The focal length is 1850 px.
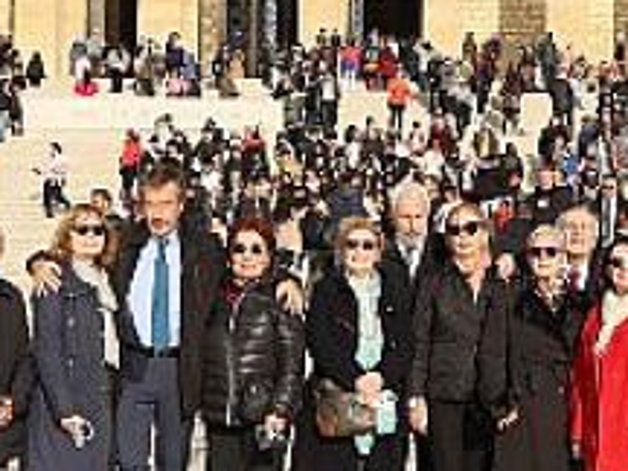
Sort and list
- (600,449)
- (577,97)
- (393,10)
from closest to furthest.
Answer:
1. (600,449)
2. (577,97)
3. (393,10)

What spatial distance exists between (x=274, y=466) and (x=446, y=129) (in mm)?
15873

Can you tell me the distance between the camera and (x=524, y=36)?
34.0 metres

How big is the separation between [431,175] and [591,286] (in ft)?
42.1

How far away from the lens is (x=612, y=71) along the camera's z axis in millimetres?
26027

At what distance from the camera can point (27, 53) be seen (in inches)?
1296

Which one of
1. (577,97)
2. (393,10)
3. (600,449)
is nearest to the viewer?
(600,449)

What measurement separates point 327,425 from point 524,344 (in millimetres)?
805

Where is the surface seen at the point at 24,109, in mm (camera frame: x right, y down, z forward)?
(-4017, -1782, 26425)

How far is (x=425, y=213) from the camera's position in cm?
761

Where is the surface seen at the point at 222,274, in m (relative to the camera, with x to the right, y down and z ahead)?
(-0.34, 0.15, 7.15)

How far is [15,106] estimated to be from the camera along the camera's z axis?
2467 cm

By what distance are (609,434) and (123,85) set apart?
21745 millimetres

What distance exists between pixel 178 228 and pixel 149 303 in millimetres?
349

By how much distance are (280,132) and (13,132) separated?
4.06 m

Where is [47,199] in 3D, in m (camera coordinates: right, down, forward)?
(-2.93, -0.41, 21.01)

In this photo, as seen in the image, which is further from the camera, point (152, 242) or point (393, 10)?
point (393, 10)

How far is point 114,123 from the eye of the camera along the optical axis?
25.8m

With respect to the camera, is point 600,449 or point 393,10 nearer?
point 600,449

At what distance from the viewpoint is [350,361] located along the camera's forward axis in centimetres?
709

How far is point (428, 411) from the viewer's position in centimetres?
718

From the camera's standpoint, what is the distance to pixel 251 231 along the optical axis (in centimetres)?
701

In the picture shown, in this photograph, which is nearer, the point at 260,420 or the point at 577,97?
the point at 260,420
